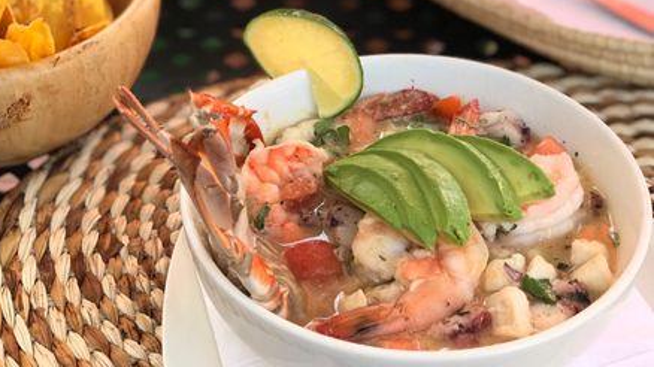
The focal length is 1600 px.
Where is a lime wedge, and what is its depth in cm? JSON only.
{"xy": [309, 54], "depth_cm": 65.8}
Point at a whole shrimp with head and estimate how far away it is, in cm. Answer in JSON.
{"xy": [220, 188], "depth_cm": 54.4}
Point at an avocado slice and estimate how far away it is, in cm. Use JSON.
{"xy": [462, 169], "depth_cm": 58.6}
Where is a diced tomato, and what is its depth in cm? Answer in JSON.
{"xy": [312, 260], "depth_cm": 59.3}
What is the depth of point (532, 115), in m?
0.643
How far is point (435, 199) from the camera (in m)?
0.572
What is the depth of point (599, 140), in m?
0.620
